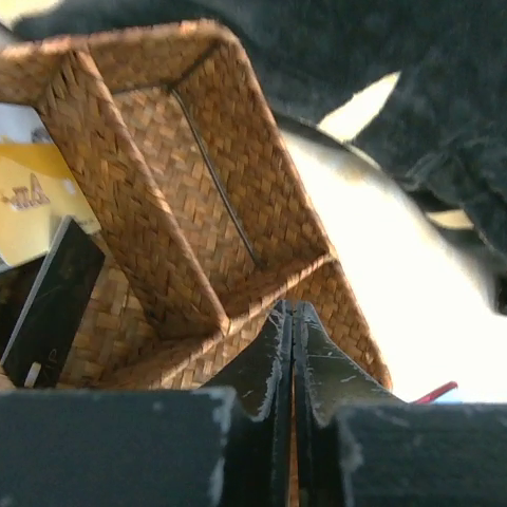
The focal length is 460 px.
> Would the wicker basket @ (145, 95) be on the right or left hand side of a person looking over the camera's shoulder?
left
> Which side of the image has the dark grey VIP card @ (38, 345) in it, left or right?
left
